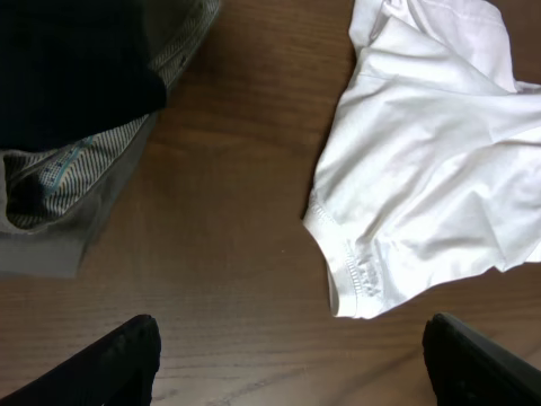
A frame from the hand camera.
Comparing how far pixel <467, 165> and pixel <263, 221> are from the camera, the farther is pixel <467, 165>.
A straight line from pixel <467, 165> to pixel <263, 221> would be 22 cm long.
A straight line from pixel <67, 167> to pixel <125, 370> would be 18 cm long.
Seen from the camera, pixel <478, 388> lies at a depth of 7 cm.
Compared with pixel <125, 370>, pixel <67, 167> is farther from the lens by 14 cm.
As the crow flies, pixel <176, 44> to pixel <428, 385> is 36 cm.
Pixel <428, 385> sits 33 cm from the camera.
